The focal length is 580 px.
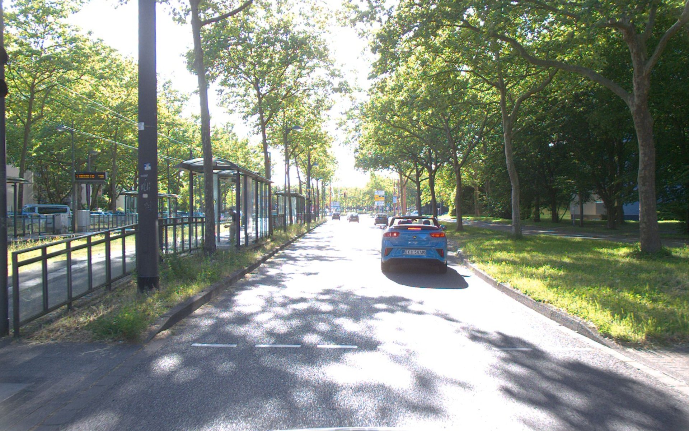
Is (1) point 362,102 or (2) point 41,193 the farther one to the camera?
(2) point 41,193

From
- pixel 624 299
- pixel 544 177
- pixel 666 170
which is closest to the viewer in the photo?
pixel 624 299

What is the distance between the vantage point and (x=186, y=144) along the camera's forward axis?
5212 centimetres

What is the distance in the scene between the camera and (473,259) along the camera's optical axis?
57.7ft

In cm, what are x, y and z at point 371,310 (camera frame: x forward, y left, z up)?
(907, -34, -147)

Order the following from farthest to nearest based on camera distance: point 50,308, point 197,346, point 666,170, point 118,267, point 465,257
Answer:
point 666,170
point 465,257
point 118,267
point 50,308
point 197,346

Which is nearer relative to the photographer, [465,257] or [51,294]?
[51,294]

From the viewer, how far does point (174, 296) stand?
9.21 m

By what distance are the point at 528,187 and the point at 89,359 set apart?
170 ft

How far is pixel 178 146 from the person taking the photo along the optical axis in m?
54.3

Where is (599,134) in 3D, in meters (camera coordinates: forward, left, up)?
(31.76, -13.66, 4.04)

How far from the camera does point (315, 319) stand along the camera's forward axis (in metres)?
8.38

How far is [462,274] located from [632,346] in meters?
7.95

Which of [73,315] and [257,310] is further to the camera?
[257,310]

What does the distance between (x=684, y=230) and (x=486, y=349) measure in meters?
29.8

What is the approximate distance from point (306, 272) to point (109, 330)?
811cm

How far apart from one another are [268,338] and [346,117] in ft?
120

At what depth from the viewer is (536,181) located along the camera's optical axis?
178 feet

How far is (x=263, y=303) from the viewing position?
31.8 ft

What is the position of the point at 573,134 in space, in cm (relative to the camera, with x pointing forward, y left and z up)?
(3958, -1529, 507)

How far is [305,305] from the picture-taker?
947cm

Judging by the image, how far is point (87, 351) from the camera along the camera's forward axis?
6244 millimetres

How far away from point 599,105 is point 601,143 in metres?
4.89
